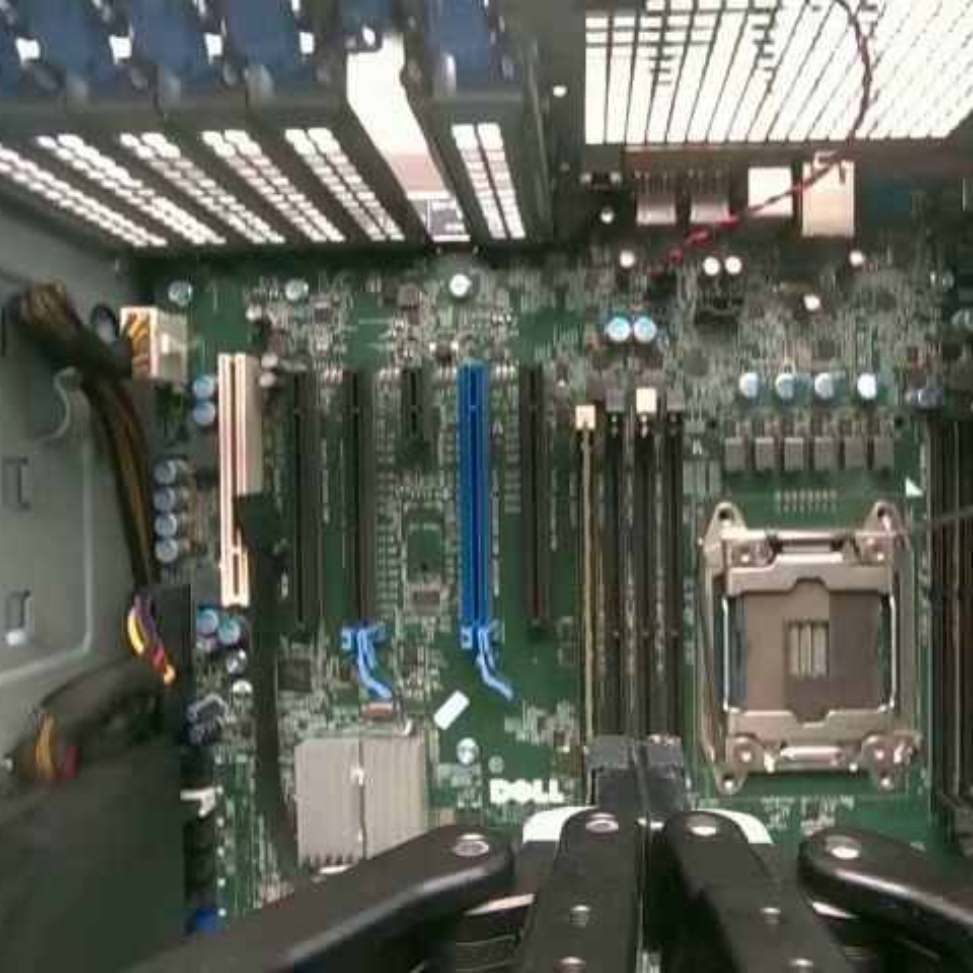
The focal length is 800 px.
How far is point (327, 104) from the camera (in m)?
0.176
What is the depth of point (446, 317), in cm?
28.4
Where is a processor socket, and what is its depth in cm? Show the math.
Location: (809, 684)
Edge pixels: (805, 532), (811, 771)
Size in the image = sqrt((811 - 805)**2 + (771 - 532)**2) = 239 px
Real size ~ 8.4 cm
Depth = focal length * real size / size in the image = 800 * 8.4 / 239 = 28.1 cm
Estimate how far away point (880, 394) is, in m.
0.282
